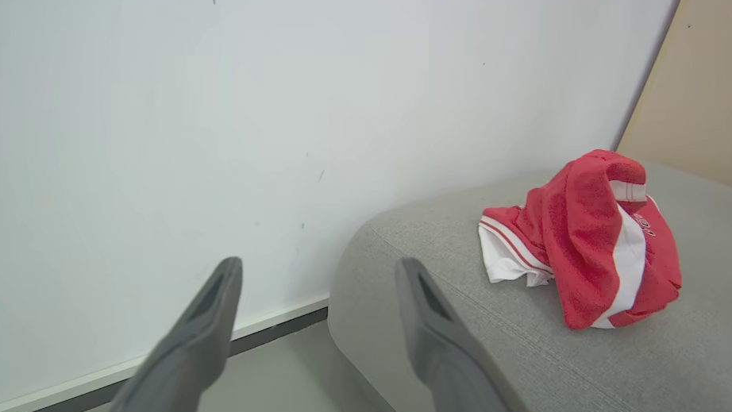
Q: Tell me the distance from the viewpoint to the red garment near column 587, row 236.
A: about 39.7 cm
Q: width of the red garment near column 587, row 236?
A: about 16.5 cm
